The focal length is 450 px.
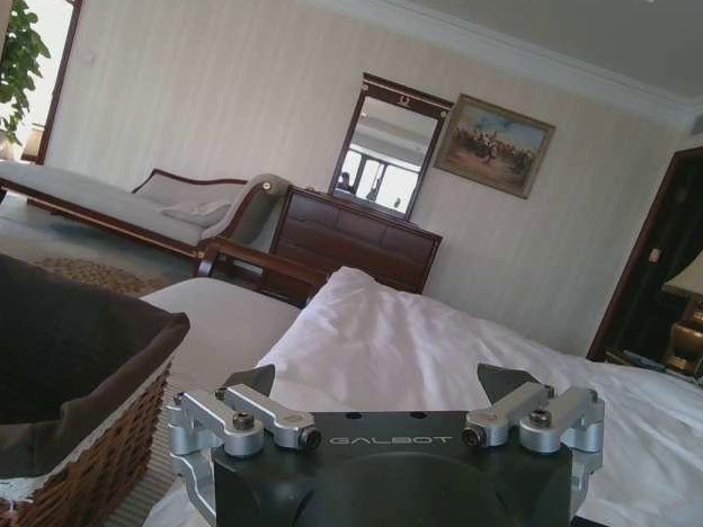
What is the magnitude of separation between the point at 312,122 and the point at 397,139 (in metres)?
0.682

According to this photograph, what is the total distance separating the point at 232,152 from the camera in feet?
11.763

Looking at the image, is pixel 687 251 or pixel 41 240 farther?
pixel 687 251

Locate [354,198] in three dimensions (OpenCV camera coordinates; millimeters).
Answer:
(23, -518, 3568)

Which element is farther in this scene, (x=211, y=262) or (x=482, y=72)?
(x=482, y=72)

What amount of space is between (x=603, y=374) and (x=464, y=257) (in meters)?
2.134

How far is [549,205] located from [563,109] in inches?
29.31

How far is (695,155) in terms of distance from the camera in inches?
124.70

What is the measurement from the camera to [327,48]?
11.394 feet

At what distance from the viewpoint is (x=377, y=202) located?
3.569m

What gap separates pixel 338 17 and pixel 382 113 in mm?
807

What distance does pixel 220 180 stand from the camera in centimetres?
352.2

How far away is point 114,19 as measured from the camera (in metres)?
3.483

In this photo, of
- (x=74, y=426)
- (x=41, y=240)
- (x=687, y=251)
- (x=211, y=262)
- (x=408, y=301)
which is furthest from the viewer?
(x=687, y=251)

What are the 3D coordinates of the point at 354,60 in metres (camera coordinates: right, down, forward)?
(0.022, -1.585, 3.477)

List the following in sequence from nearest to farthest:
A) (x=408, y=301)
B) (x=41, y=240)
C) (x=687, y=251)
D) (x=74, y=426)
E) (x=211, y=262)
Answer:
1. (x=74, y=426)
2. (x=408, y=301)
3. (x=211, y=262)
4. (x=41, y=240)
5. (x=687, y=251)

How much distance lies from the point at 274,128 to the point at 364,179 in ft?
2.702

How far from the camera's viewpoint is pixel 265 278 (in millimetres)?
3233

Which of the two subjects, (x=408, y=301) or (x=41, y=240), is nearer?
(x=408, y=301)

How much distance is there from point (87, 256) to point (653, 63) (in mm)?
4019

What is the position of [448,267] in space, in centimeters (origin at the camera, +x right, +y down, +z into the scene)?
(79.6, 3.2, 362.6)

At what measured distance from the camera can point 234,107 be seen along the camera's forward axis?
3545 millimetres

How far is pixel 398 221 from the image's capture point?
313.6 cm
